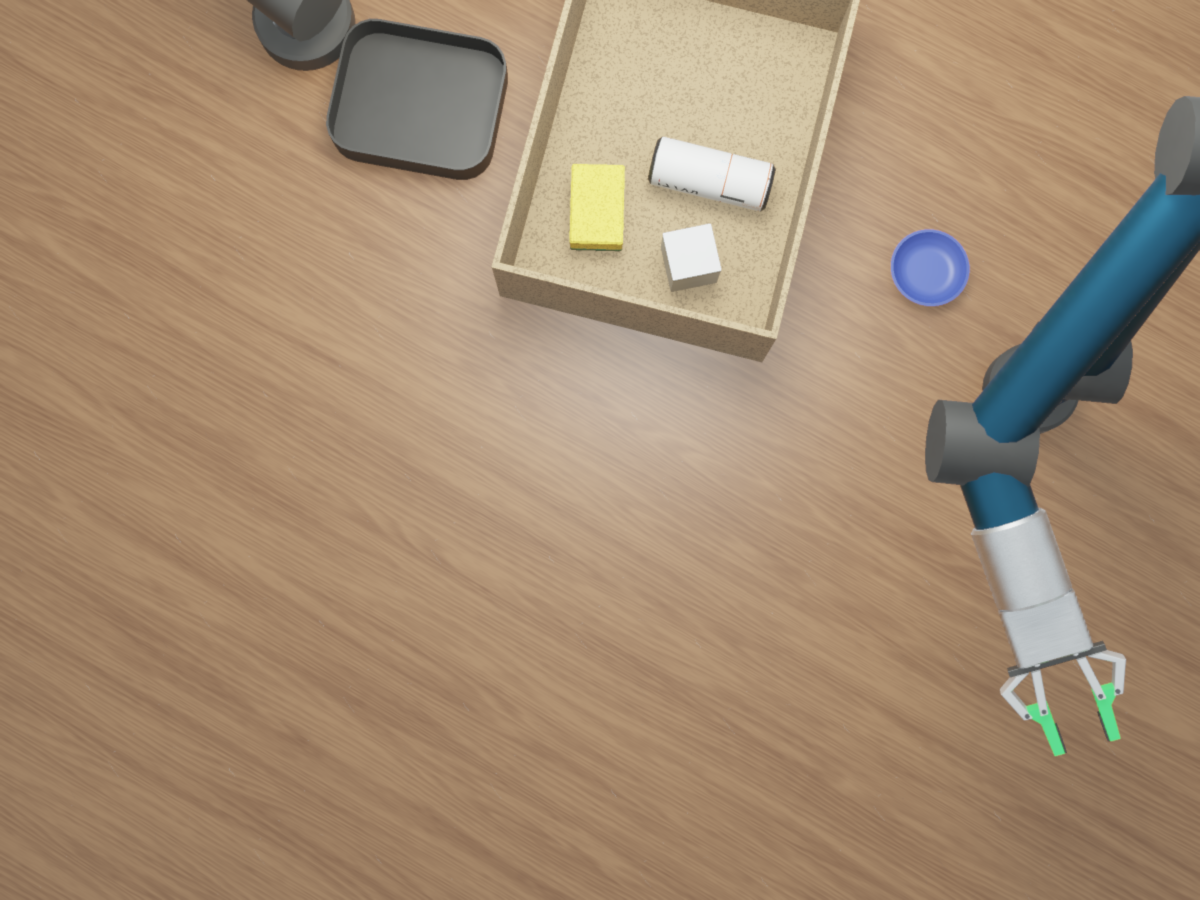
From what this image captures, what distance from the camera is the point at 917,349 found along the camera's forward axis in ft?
4.93

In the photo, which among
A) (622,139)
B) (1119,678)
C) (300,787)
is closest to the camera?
(1119,678)

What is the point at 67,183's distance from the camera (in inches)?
60.07

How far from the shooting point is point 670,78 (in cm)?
154.1

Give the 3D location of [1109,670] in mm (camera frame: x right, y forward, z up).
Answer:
(546, 1455, -236)

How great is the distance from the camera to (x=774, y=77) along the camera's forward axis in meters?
1.54

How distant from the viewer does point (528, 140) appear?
1409 millimetres

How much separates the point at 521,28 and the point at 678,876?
954mm

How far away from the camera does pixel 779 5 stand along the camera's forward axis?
1.52 metres

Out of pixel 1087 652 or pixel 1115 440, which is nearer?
pixel 1087 652

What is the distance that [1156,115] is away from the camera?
5.053 feet

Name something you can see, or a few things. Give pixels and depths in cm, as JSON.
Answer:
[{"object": "sponge", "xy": [597, 207], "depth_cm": 148.9}, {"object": "bowl", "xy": [930, 267], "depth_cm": 151.1}]

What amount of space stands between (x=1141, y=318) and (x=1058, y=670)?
1.412 feet

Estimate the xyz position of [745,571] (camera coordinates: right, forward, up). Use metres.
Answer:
(0.157, 1.469, -0.131)

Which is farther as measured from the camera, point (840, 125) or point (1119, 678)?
point (840, 125)

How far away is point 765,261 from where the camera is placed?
1513 millimetres

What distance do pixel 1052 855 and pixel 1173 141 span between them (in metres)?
0.77

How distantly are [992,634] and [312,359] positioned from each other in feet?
2.62
